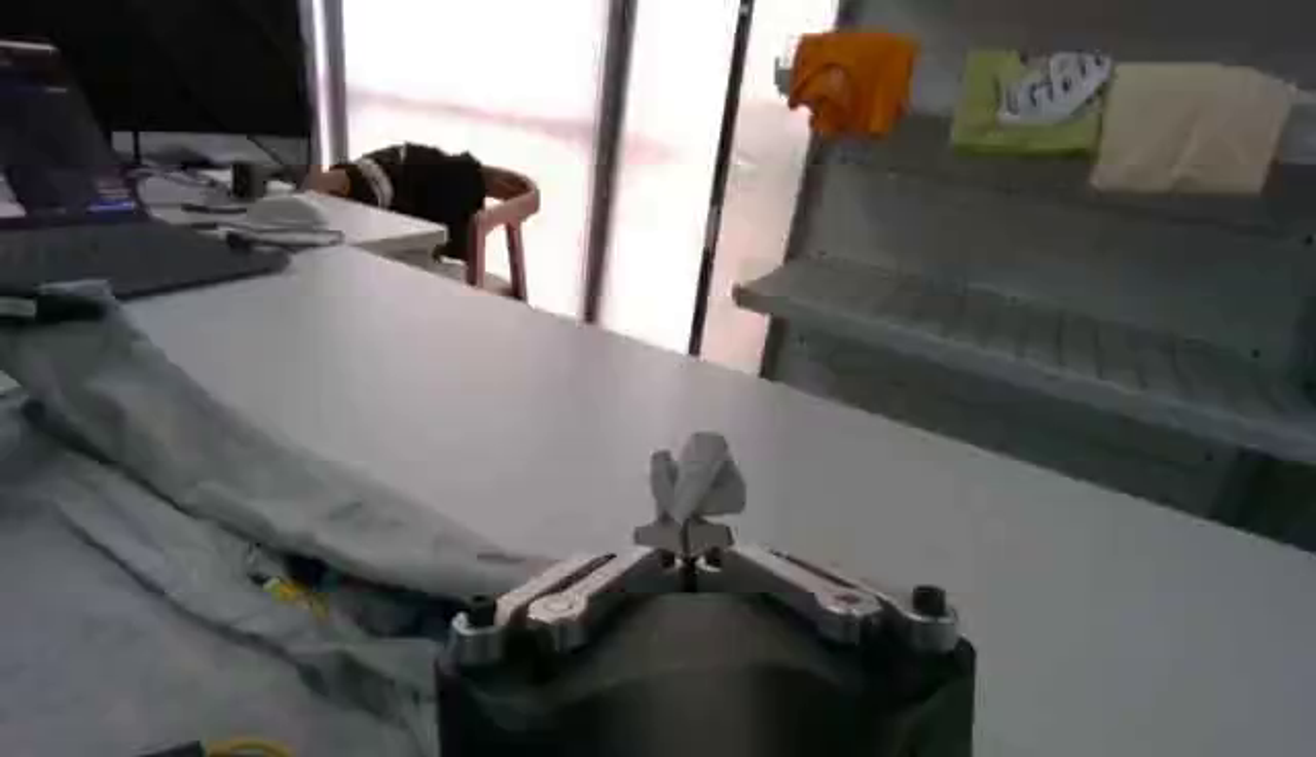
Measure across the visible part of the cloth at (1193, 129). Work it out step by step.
Real size: about 15.9 cm
Endpoints: (1193, 64), (1193, 192)
Apparent size = 192 - 64 = 128 px
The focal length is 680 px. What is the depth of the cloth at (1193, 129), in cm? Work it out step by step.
Depth = focal length * real size / apparent size = 680 * 15.9 / 128 = 84.5 cm
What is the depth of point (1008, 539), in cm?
45.2
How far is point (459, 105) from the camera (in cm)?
222.9
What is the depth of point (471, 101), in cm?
219.9
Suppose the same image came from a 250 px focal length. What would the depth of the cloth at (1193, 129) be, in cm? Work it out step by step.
Depth = focal length * real size / apparent size = 250 * 15.9 / 128 = 31.1 cm
